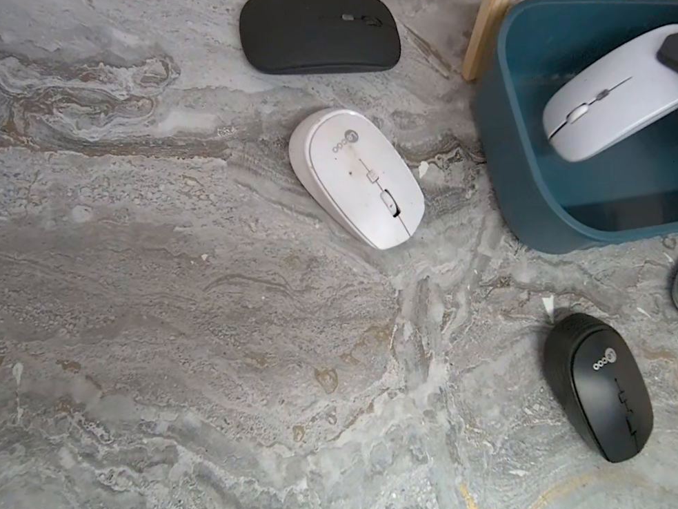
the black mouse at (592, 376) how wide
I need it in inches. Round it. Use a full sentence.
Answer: The breadth of the black mouse at (592, 376) is about 2 inches.
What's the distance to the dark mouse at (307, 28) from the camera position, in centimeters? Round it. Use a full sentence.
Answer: The camera sees the dark mouse at (307, 28) at a depth of 31 centimeters.
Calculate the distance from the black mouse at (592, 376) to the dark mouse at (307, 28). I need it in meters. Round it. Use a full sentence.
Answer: The straight-line distance between the black mouse at (592, 376) and the dark mouse at (307, 28) is 0.28 meters.
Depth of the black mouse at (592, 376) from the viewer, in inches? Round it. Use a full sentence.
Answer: Relative to the camera, the black mouse at (592, 376) sits at a depth of 12 inches.
